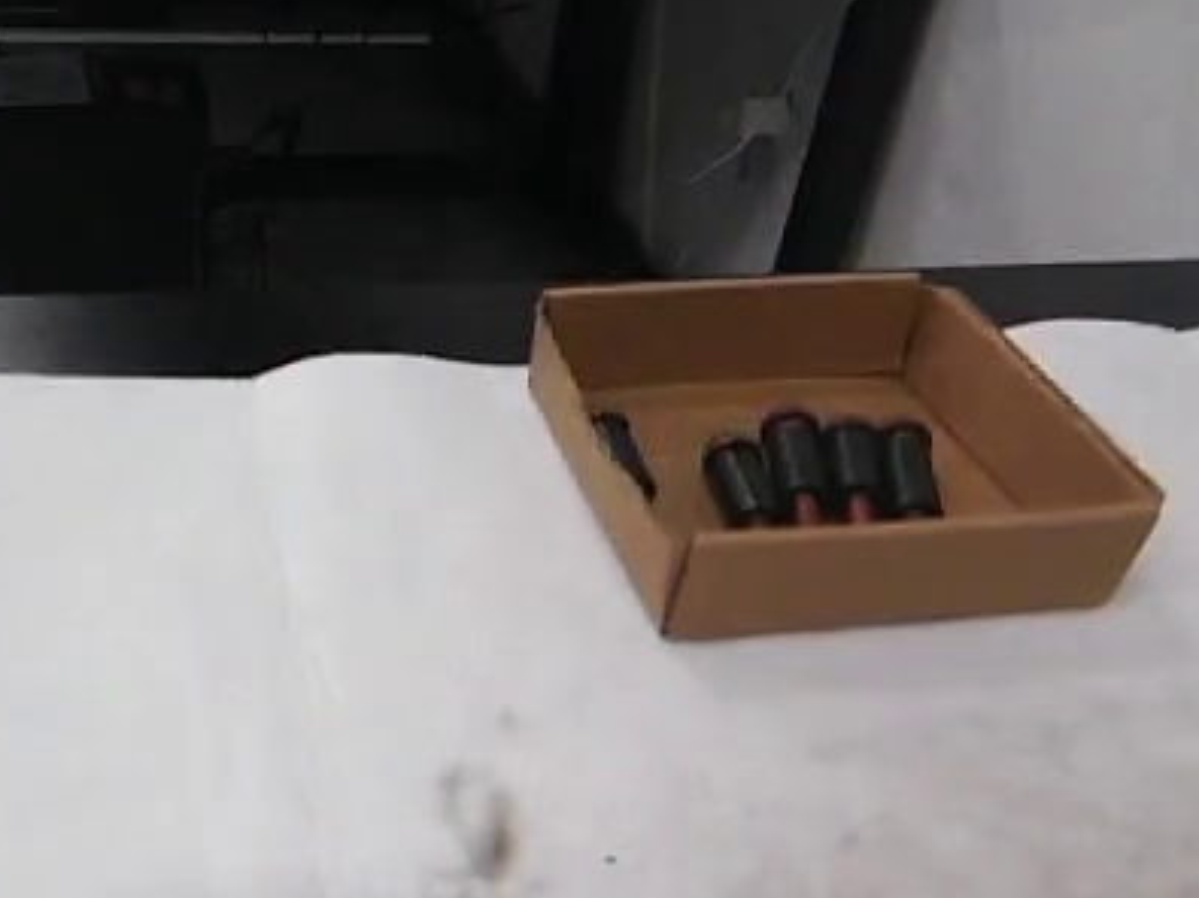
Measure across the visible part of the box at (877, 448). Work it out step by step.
True size ~ 17.4 cm
Opposite edges: (571, 469), (1107, 433)
Size in pixels = sqrt((1107 - 571)**2 + (469 - 433)**2) = 537 px
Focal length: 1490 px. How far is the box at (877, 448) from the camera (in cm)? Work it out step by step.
Depth = focal length * true size / size in pixels = 1490 * 17.4 / 537 = 48.3 cm
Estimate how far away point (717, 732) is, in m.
0.419
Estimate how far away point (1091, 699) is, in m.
0.445
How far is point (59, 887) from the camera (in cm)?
35.8
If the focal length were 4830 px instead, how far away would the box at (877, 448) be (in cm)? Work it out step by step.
Depth = focal length * true size / size in pixels = 4830 * 17.4 / 537 = 156.5 cm
